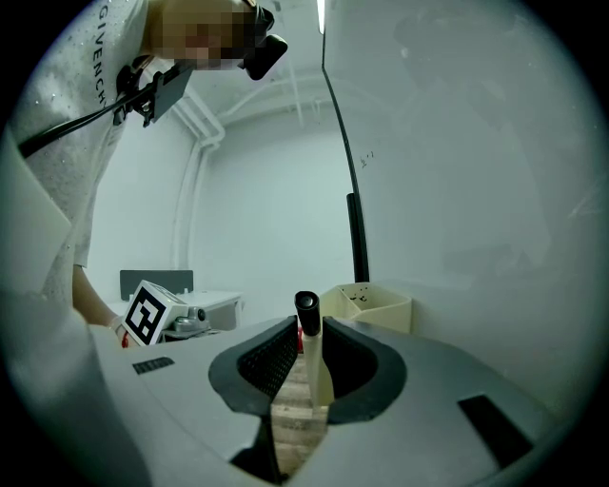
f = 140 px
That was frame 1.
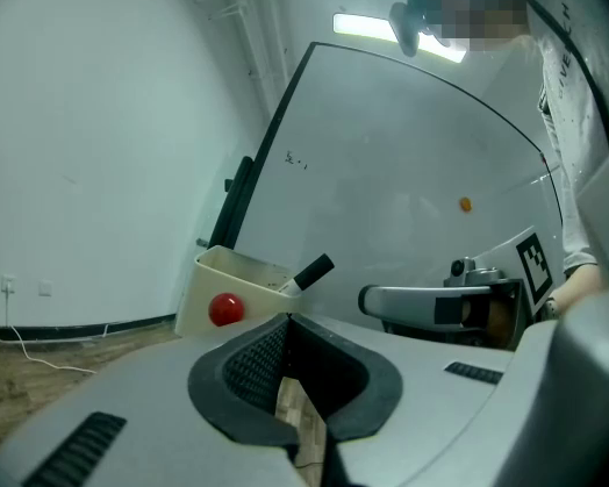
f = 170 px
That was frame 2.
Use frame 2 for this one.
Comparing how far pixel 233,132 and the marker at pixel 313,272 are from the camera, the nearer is the marker at pixel 313,272.
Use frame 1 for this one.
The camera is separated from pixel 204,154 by 1.65 m.
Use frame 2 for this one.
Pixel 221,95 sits 1.45 m from the camera.
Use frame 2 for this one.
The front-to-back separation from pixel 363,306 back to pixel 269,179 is 0.15 m.
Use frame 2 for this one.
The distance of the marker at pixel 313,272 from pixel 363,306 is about 0.06 m.
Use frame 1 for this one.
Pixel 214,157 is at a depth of 1.79 m.
